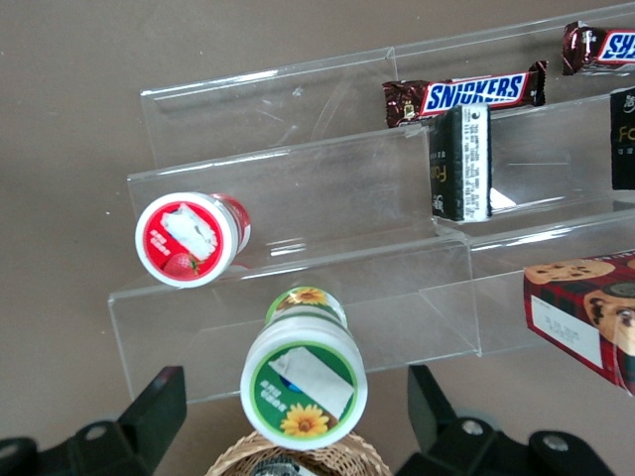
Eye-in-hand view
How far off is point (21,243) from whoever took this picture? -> 38 cm
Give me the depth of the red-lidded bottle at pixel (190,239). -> 21 cm
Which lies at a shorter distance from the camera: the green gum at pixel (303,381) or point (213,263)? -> The green gum at pixel (303,381)
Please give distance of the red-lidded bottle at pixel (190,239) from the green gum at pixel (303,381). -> 10 cm
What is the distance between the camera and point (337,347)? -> 16 cm
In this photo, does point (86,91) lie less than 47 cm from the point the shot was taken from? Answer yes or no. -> Yes
